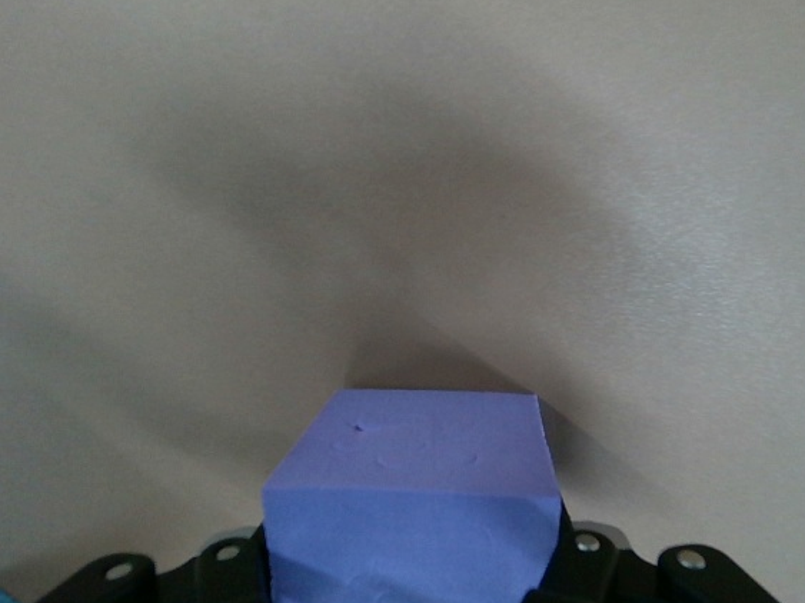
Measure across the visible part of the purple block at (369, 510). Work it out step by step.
True size ≈ 5.7 cm
Endpoints: (265, 510), (559, 510)
Apparent size = 559 - 265 = 294 px
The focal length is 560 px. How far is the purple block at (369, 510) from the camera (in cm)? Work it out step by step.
Distance from the camera = focal length × true size / apparent size = 560 × 5.7 / 294 = 10.9 cm
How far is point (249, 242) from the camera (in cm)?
15.8
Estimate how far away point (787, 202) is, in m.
0.142
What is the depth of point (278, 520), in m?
0.107
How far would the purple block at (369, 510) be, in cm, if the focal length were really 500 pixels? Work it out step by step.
Distance from the camera = focal length × true size / apparent size = 500 × 5.7 / 294 = 9.7 cm
